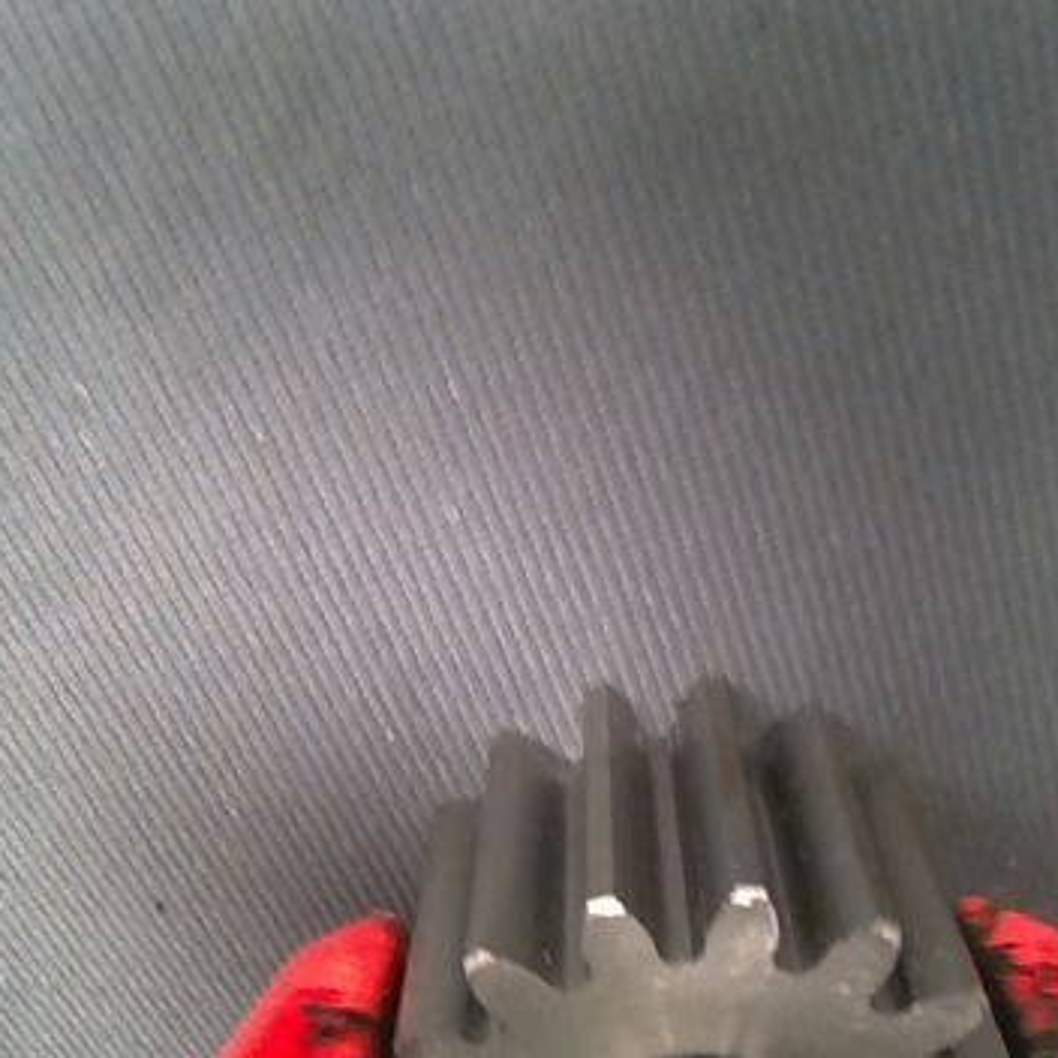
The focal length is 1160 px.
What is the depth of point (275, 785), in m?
0.096
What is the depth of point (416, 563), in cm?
8.6
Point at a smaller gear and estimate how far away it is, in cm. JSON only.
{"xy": [698, 1032], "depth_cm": 7.2}
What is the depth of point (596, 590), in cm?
8.8
